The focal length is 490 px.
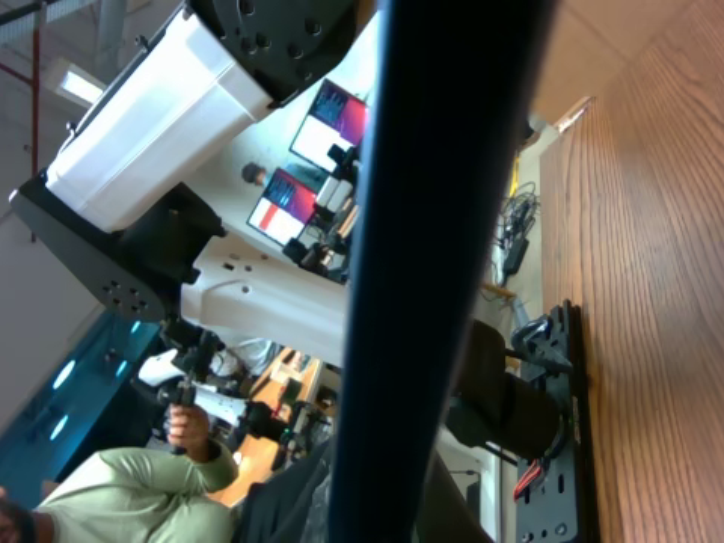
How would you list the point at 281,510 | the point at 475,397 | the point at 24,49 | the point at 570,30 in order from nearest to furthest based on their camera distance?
the point at 475,397 → the point at 570,30 → the point at 281,510 → the point at 24,49

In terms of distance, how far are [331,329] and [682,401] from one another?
0.901 feet

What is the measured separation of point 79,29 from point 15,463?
3541 mm

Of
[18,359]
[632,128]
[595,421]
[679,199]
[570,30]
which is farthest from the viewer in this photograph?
[18,359]

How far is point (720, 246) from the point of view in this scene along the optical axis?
39.6cm

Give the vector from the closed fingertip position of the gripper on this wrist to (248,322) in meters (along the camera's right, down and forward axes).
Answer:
(-0.093, 0.004, 0.286)

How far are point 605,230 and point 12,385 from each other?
5.100 meters

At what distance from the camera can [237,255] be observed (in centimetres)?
38.3

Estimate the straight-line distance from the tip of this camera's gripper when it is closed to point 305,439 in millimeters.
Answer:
1622

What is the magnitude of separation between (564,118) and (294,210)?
2495mm

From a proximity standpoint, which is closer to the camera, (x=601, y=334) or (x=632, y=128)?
(x=601, y=334)

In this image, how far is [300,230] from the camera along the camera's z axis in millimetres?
3142

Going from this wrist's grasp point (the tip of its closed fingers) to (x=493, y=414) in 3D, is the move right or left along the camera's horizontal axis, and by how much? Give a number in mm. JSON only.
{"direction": "right", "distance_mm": 98}

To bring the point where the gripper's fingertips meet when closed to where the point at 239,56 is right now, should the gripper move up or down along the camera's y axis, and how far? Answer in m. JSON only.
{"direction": "up", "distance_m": 0.132}

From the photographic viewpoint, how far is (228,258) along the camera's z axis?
378mm

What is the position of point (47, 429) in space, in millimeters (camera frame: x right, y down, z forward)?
(-2666, 1342, 4334)

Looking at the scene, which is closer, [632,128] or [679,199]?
[679,199]

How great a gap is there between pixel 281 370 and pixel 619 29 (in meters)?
1.790

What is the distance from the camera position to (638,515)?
1.122 ft

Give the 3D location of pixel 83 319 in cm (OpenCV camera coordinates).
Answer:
(-261.7, 44.9, 479.3)

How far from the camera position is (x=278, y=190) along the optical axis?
127.44 inches

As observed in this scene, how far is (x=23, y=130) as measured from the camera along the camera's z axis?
4103mm

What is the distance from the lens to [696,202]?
17.63 inches

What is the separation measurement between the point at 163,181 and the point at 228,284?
96 mm

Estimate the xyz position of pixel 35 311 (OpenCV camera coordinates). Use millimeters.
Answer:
(-2829, 348, 4434)

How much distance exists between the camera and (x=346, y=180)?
289.6 cm

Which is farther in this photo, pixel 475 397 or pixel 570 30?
pixel 570 30
